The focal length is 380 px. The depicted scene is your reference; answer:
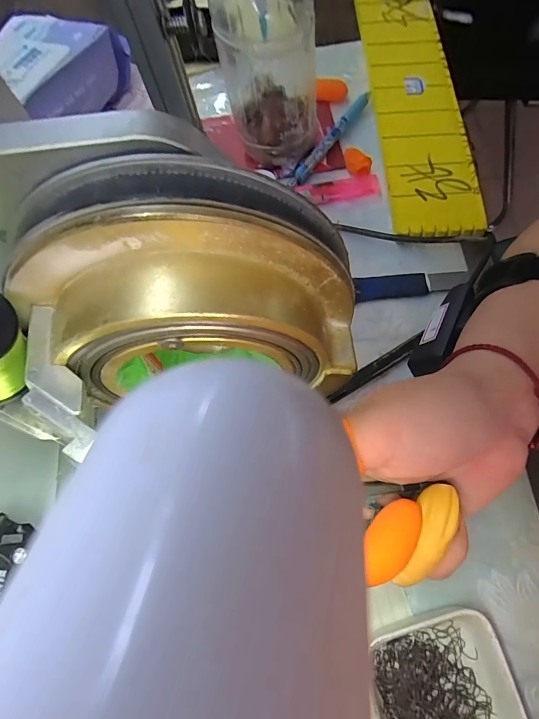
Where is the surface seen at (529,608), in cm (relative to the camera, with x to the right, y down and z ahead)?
(17.4, 16.6, 21.2)

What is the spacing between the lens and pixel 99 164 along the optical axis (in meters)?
0.111

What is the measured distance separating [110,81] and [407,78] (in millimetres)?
292

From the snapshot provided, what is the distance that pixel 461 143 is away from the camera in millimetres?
357

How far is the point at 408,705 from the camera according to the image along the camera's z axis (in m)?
0.193

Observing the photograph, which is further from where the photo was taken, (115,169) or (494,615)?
(494,615)

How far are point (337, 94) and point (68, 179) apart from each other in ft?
1.304

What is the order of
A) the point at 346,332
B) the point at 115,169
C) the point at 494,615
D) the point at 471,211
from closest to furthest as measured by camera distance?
the point at 115,169 → the point at 346,332 → the point at 494,615 → the point at 471,211

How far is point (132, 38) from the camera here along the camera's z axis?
24.0 cm

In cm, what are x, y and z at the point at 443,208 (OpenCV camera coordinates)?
(15.8, -13.0, 33.1)

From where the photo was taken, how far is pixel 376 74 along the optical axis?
16.08 inches

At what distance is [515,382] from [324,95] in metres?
0.395

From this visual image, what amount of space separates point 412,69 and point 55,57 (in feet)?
1.132

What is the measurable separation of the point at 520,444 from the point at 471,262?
0.237 metres

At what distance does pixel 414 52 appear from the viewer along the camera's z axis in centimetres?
41.1

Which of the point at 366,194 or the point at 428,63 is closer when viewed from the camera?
the point at 366,194

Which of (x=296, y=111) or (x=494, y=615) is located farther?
(x=296, y=111)

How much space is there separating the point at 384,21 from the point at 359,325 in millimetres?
369

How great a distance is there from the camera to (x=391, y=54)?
1.359 feet

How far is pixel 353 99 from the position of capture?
0.422 m

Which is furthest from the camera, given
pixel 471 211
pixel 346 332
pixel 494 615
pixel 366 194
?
pixel 366 194

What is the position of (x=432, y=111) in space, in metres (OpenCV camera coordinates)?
(0.164, -0.237, 0.375)

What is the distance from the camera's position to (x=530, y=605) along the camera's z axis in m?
0.213
